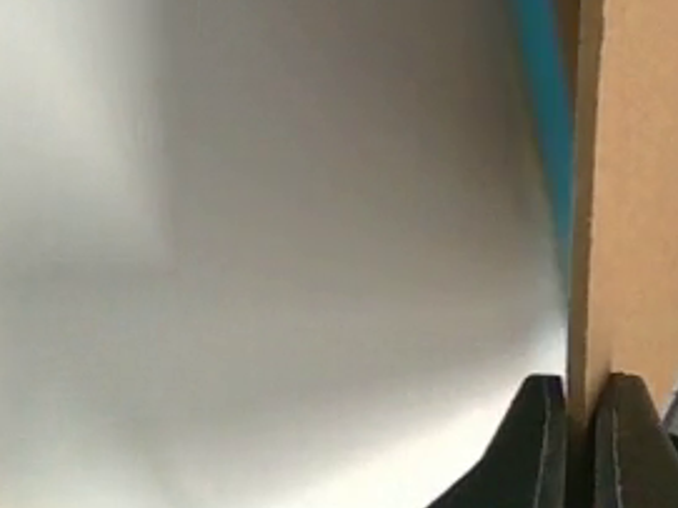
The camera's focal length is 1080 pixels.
the depth at the surface at (26, 123)?
a. 6.7 centimeters
b. 14.0 centimeters
Answer: b
Nearer to camera: the surface at (514, 71), or the surface at (544, 414)?
a. the surface at (544, 414)
b. the surface at (514, 71)
Answer: a
Please tell me the depth of the surface at (541, 206) as seen from the camera.
a. 4.3 centimeters
b. 13.8 centimeters
c. 7.7 centimeters
d. 24.7 centimeters
Answer: d
Which is farther from the spot the photo was taken from, the surface at (391, 136) or the surface at (156, 71)?
a. the surface at (156, 71)
b. the surface at (391, 136)
Answer: b
Depth to the surface at (18, 471), please.
a. 26.7 centimeters
b. 8.8 centimeters
c. 15.3 centimeters
Answer: c
